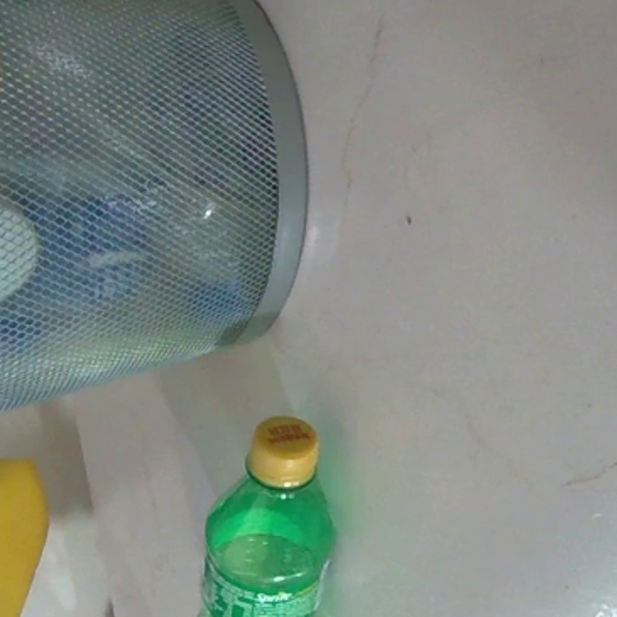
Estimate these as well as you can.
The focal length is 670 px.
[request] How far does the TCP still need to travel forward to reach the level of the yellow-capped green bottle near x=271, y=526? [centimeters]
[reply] Approximately 14.0cm.
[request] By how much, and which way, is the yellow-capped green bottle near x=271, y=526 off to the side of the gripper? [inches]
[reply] From here, 1.7in to the left.
